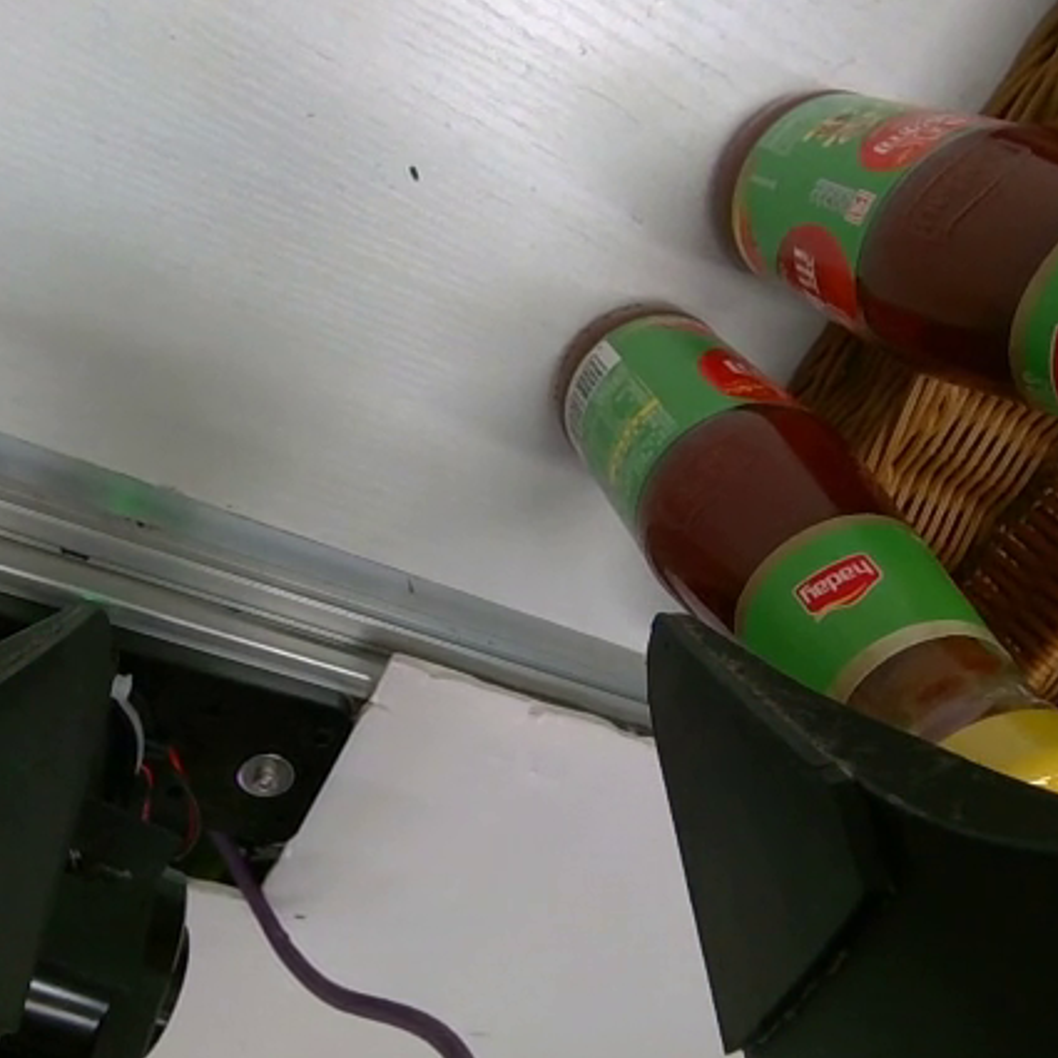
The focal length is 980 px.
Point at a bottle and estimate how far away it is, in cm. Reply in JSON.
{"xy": [1016, 260], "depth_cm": 17.0}
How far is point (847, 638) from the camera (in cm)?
16.7
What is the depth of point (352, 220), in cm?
27.0
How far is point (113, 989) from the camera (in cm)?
21.7
